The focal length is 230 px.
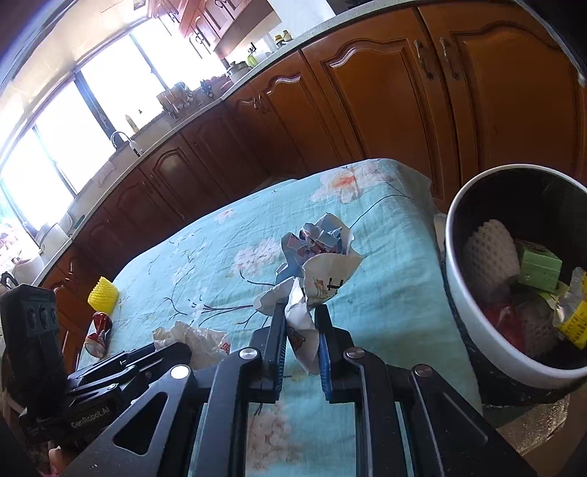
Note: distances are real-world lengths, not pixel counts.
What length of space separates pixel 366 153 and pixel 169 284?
791mm

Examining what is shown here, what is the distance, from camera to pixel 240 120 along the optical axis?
127.5 cm

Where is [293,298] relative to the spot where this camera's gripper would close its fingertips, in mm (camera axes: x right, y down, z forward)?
(-4, -14, -23)

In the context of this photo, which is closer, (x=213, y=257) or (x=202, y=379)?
(x=202, y=379)

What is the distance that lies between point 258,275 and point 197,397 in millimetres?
183

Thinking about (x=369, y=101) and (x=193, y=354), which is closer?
(x=193, y=354)

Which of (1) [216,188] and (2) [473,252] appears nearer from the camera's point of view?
(2) [473,252]

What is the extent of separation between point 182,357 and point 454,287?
19.5 centimetres

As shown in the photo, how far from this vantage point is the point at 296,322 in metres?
0.097

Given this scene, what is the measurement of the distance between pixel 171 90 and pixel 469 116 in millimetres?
1939

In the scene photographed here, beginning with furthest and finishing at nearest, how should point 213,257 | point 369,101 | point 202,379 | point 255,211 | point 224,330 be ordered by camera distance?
point 369,101, point 255,211, point 213,257, point 224,330, point 202,379

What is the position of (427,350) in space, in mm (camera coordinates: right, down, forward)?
(78, 60, 111)

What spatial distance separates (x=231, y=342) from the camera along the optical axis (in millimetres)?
194

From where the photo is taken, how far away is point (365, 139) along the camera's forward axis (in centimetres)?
73.1

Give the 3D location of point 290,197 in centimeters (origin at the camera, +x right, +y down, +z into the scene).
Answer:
(-1.2, -8.0, 32.5)

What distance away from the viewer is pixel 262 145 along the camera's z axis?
1346 millimetres

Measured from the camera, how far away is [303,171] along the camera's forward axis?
1.248 metres

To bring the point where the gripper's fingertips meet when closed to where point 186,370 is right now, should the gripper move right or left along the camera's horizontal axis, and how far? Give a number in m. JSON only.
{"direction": "left", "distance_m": 0.042}

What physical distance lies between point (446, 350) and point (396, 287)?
0.059 m

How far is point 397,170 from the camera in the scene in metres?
0.271

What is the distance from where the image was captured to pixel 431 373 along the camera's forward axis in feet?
0.197

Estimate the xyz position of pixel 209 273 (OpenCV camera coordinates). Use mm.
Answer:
(-121, 30, 292)

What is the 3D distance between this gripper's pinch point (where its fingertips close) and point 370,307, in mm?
56

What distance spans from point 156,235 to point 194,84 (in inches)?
51.27

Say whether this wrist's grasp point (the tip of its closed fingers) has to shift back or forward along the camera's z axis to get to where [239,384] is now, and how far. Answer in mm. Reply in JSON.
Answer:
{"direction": "back", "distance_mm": 68}

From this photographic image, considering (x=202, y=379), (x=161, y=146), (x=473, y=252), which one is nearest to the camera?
(x=202, y=379)

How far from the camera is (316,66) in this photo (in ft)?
1.922
